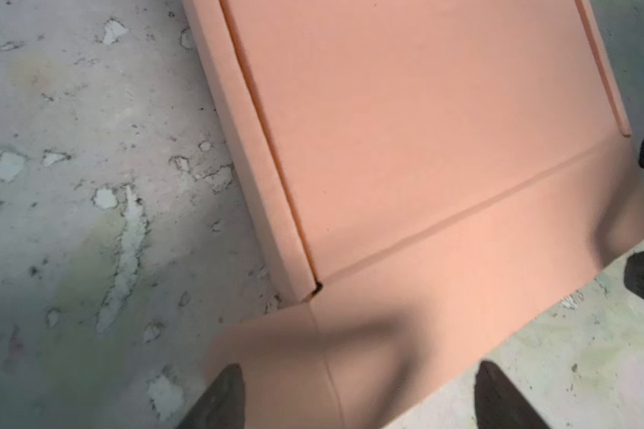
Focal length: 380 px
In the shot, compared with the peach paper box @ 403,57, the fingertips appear lower.
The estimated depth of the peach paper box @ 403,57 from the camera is 123 mm.
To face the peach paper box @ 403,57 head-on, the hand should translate 16 mm to the right and 60 mm up.
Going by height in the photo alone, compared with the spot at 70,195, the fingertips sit lower.
